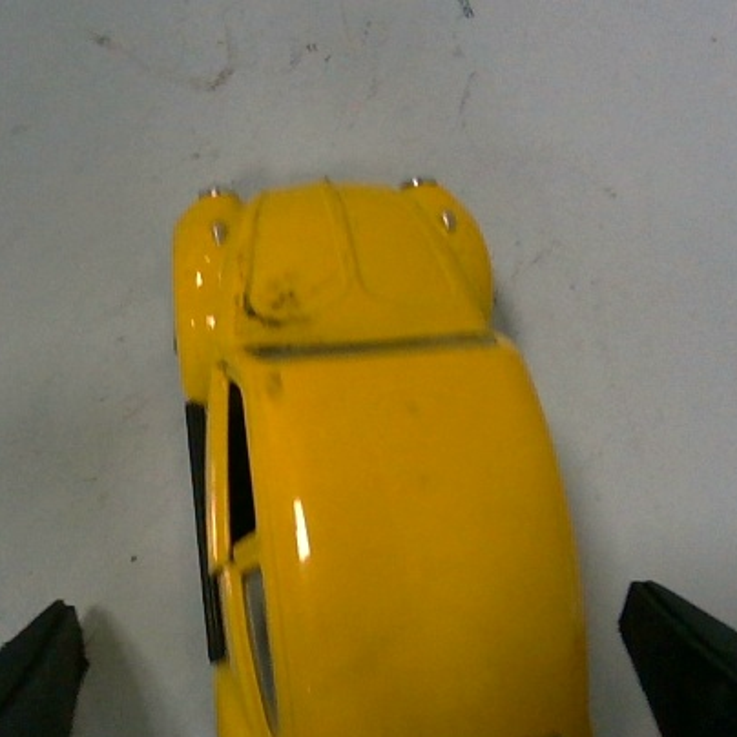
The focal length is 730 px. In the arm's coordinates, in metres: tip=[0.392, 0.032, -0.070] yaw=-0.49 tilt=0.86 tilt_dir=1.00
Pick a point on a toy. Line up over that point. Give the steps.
Toy: at (380, 548)
Where the gripper would land: (318, 609)
Gap right in the picture ≈ 0.001 m
Gap up in the picture ≈ 0.003 m
Picture right, in the arm's axes = (cos(yaw), sin(yaw)) = (cos(-0.49), sin(-0.49)) = (0.882, -0.471)
Picture up, in the arm's axes = (-sin(yaw), cos(yaw)) = (0.471, 0.882)
Move = gap right × picture right + gap up × picture up = 0.001 × (0.882, -0.471) + 0.003 × (0.471, 0.882) = (0.002, 0.002) m
New position = tip + move = (0.392, 0.032) + (0.002, 0.002) = (0.394, 0.034) m
Distance to move = √(0.002² + 0.002²) = 0.003 m
Lined up before moving (within 0.02 m)? 0.003 < 0.02, so yes
